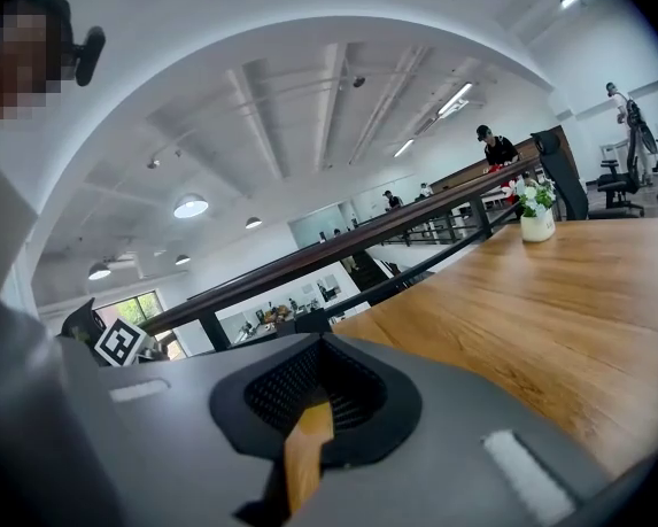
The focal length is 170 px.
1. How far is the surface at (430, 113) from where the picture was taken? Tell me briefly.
Depth: 3.54 m.
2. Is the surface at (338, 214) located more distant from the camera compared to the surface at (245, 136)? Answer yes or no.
Yes.
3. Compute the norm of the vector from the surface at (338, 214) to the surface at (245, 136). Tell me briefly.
roughly 3.82 m
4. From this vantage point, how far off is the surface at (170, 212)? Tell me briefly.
Roughly 3.65 m.
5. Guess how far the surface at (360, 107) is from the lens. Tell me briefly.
The depth is 3.17 m.
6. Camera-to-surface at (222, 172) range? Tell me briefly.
It's about 3.64 m away.
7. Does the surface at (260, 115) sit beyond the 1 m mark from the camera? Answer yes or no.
Yes.
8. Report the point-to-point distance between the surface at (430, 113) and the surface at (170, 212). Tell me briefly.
Looks like 7.94 m.
